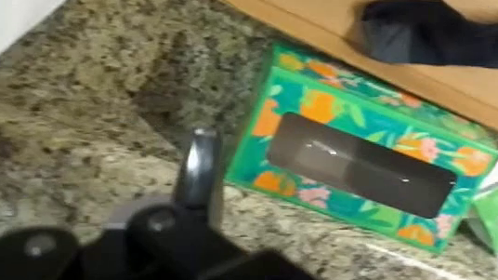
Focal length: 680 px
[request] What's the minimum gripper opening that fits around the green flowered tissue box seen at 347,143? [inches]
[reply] 5.3 in
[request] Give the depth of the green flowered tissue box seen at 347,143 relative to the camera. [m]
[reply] 0.619 m
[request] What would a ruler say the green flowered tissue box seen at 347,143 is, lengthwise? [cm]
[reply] 22.4 cm
